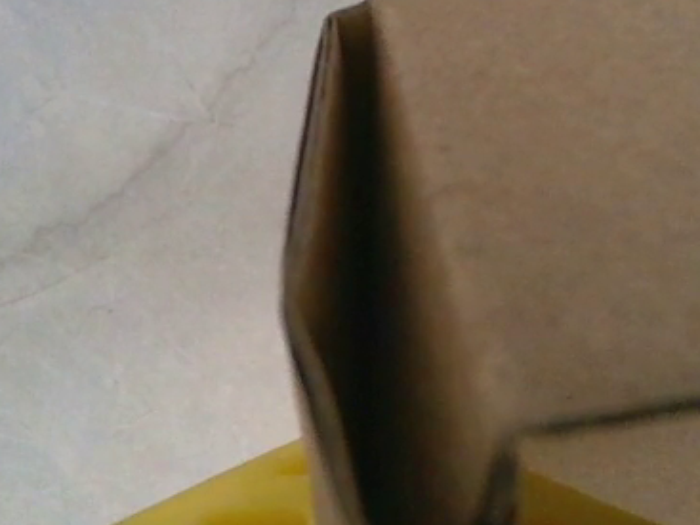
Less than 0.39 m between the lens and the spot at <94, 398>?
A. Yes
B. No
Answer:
A. Yes
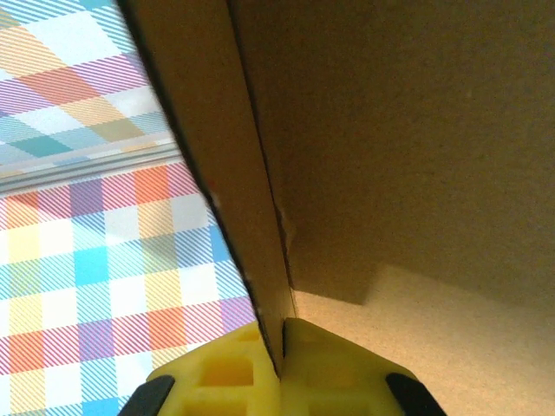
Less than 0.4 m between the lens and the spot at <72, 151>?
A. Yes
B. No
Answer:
B. No
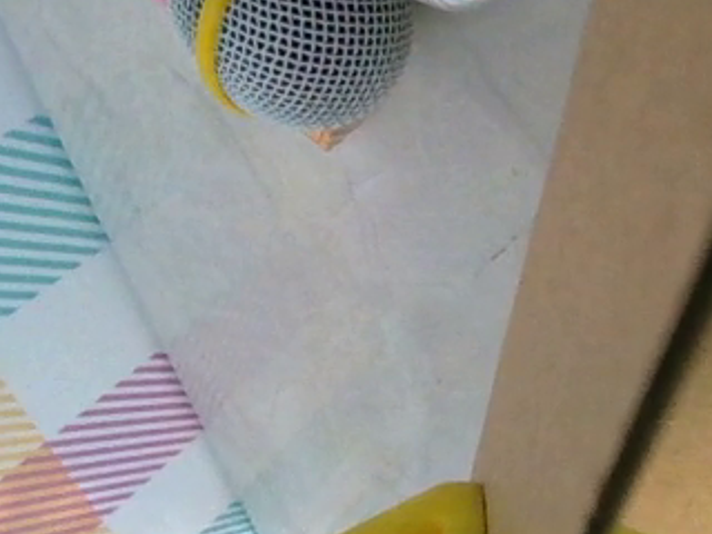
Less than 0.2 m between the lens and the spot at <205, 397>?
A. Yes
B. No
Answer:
B. No
